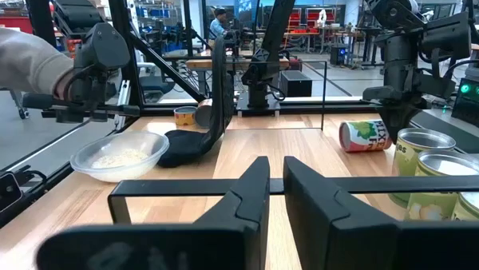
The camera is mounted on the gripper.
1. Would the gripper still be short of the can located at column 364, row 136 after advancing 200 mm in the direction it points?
Yes.
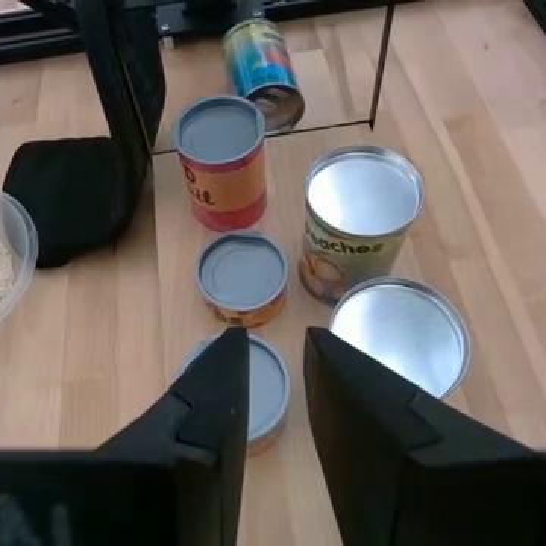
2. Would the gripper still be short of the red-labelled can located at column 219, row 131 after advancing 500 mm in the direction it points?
No.
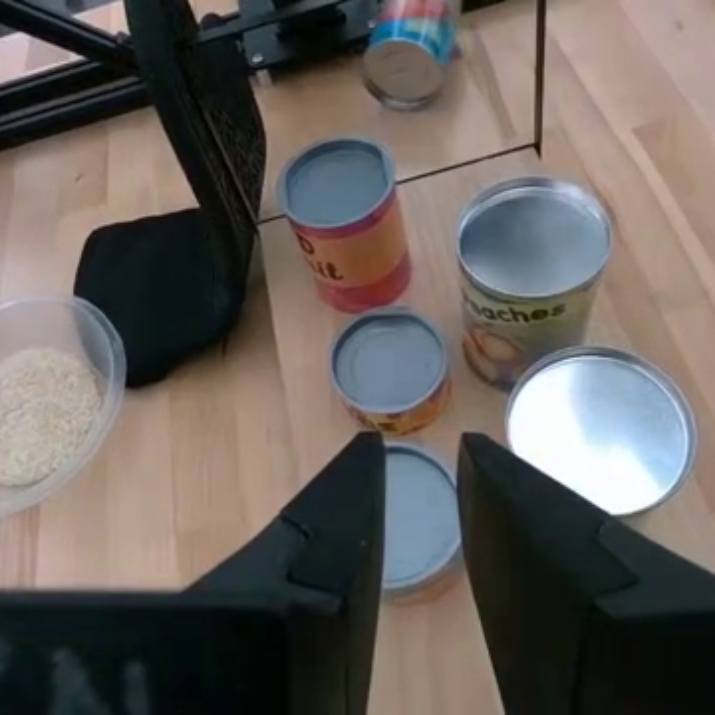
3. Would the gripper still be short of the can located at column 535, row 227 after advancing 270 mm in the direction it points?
No.
